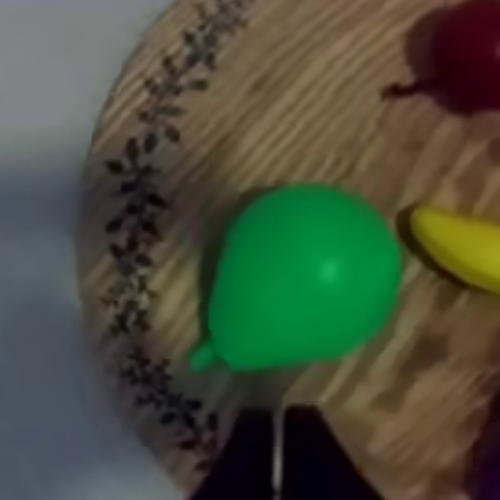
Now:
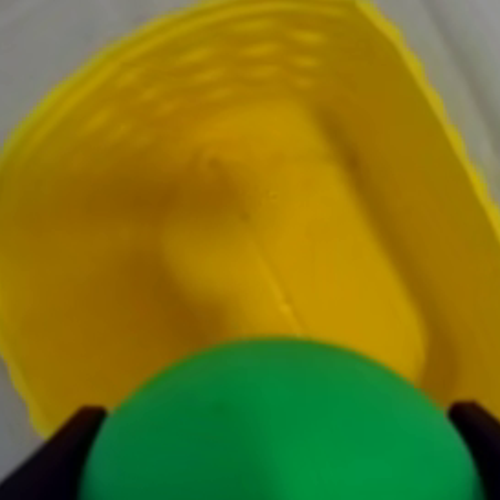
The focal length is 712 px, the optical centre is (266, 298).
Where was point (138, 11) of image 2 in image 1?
out of view
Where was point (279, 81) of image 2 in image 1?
out of view
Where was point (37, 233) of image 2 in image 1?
out of view
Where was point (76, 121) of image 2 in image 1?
out of view
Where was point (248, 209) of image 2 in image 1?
out of view
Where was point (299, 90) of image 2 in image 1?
out of view
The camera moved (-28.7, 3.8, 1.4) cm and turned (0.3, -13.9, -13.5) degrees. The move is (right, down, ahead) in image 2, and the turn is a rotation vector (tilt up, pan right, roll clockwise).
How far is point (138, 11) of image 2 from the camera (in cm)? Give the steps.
In image 1: out of view, so can't triangulate
Depth ≈ 37.1 cm
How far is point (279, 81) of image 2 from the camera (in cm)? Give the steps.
In image 1: out of view, so can't triangulate
Depth ≈ 32.1 cm
